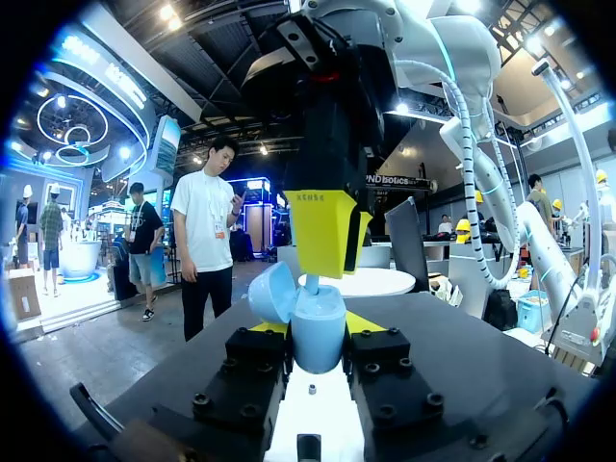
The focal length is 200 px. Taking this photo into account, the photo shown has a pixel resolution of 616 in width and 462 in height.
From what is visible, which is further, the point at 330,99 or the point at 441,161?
the point at 441,161

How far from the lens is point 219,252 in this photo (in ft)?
3.654

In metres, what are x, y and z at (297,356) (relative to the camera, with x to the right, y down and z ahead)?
(-0.011, 0.066, 0.097)

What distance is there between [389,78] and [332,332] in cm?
15.1

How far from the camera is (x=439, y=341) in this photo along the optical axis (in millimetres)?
311

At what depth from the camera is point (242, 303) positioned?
0.581m

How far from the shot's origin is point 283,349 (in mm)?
82

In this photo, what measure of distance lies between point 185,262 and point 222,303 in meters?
0.383

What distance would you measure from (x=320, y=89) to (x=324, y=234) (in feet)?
0.234

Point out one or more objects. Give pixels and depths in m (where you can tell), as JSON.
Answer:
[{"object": "light blue earbud case", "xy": [318, 332], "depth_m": 0.092}, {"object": "pale earbud", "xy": [310, 282]}]

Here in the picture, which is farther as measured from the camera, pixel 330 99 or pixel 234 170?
pixel 234 170

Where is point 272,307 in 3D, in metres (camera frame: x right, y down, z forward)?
(-0.023, 0.037, 0.099)

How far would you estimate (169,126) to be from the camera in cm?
225.6

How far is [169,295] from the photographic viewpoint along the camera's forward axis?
2362 mm

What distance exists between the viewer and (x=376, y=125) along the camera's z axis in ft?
0.353

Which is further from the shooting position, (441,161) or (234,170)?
(234,170)

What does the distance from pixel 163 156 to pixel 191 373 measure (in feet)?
10.870

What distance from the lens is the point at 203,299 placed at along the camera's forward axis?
3.397ft
